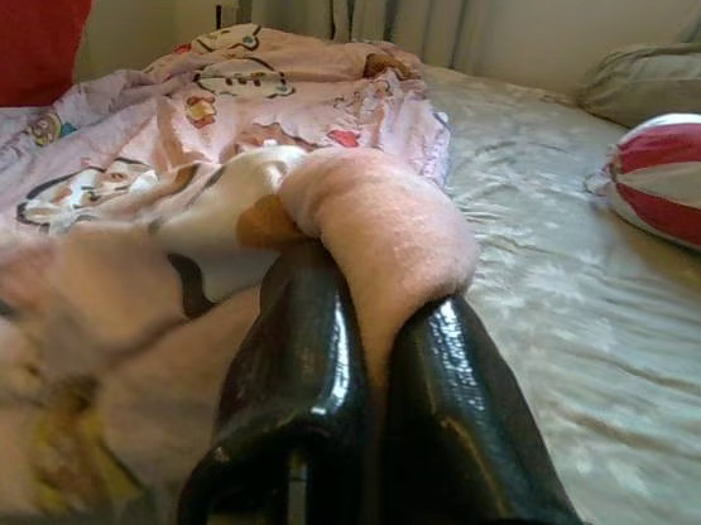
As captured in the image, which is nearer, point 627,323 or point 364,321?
point 364,321

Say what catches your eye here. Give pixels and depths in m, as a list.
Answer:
- fleecy pink cartoon-print blanket (245, 202): 0.104 m
- bed (586, 342): 0.654 m

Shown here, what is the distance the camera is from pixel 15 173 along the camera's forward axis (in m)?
0.690

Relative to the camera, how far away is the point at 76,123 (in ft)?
2.721

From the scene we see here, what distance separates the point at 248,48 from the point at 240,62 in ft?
0.373

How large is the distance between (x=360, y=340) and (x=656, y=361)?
706mm

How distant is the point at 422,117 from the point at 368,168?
103.9cm

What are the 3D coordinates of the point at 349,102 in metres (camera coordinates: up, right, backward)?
(0.350, -0.006, -1.107)

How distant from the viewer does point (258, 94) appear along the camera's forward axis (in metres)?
1.073

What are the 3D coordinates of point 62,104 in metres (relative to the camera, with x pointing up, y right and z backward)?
(0.269, -0.490, -0.835)

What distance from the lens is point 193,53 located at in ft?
3.976

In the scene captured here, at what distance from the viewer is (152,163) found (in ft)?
2.567

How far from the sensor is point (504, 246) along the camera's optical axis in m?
0.800

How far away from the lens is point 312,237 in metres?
0.083

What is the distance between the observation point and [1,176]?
675mm

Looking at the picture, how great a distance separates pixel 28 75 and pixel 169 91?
255 mm

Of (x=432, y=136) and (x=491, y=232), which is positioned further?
(x=432, y=136)
